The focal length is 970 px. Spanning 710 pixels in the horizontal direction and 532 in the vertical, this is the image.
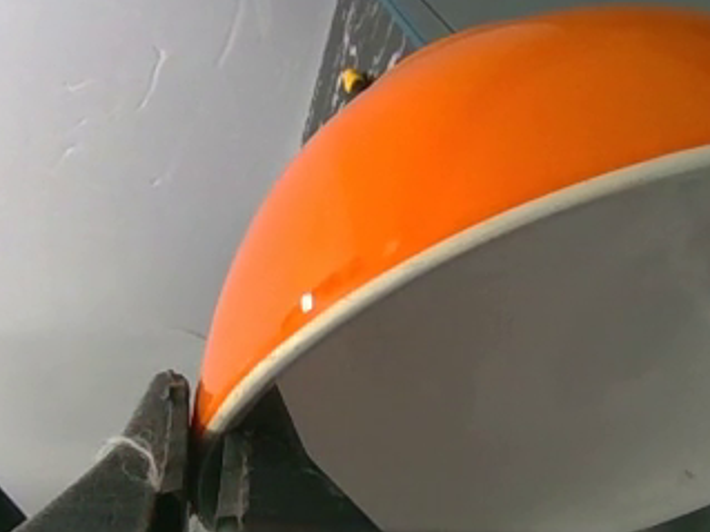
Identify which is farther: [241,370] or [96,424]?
[96,424]

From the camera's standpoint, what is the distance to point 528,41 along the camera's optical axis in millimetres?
119

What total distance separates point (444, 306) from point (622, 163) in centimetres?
8.0

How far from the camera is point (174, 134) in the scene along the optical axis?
0.87 meters

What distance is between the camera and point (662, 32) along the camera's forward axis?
11.5cm

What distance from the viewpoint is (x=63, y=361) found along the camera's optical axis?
0.95 meters

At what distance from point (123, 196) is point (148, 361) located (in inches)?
7.24

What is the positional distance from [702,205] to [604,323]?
2.9 cm

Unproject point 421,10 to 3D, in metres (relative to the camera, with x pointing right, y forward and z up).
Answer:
(0.032, 0.488, 0.128)

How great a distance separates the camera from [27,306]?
919 millimetres

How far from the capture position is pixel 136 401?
99.3cm

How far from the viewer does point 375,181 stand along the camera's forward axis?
11.0 cm

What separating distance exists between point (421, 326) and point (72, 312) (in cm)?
81.3

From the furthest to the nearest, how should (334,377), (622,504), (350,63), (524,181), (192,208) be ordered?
(192,208) → (350,63) → (622,504) → (334,377) → (524,181)

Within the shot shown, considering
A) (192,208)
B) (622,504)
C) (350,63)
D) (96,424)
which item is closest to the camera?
(622,504)

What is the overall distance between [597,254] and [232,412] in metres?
0.08

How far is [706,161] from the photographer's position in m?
0.10

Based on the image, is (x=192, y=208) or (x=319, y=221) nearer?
(x=319, y=221)

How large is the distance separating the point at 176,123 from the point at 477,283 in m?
0.73

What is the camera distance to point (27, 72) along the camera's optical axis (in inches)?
32.33

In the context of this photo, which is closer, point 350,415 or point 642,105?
point 642,105

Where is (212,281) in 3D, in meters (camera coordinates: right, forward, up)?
(-0.142, 0.946, -0.015)

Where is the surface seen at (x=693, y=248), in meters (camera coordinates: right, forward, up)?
(0.058, 0.172, 0.003)
